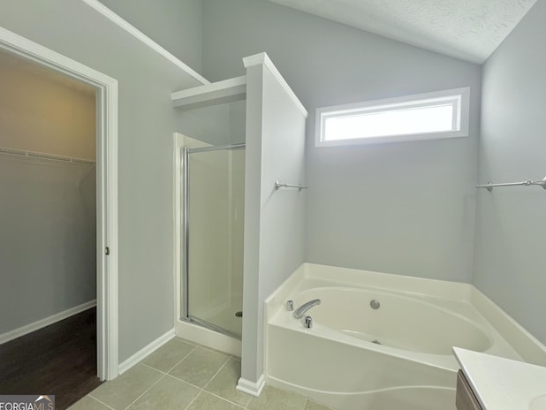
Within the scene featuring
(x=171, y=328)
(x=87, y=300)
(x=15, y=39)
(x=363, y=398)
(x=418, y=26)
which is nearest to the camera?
(x=15, y=39)

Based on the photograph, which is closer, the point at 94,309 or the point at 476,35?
the point at 476,35

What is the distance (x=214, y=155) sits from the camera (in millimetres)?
2206

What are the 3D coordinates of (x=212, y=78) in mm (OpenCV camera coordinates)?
(-736, -1543, 2712)

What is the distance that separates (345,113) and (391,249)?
1.41m

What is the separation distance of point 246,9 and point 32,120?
96.7 inches

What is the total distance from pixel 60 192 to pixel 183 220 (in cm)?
138

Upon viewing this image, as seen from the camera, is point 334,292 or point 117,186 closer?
point 117,186

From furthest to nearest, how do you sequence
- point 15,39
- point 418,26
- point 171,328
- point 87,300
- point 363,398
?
point 87,300
point 171,328
point 418,26
point 363,398
point 15,39

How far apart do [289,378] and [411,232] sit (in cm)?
157

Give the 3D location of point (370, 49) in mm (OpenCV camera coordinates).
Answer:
(923, -1465, 2098)

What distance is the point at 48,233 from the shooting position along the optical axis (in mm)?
2184

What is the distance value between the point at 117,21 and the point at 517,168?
268cm

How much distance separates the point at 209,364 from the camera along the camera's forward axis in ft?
5.69

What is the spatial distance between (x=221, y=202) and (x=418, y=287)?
6.77 feet

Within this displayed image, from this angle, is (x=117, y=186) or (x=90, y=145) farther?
(x=90, y=145)

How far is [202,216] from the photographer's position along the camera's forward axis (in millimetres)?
2259

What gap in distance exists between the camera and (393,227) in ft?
6.87

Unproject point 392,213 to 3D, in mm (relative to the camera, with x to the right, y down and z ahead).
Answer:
(1125, 79, 2091)

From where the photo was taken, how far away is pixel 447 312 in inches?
68.5

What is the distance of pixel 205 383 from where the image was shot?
1.55m

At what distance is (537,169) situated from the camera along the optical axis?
118 centimetres

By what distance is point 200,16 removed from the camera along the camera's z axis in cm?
273
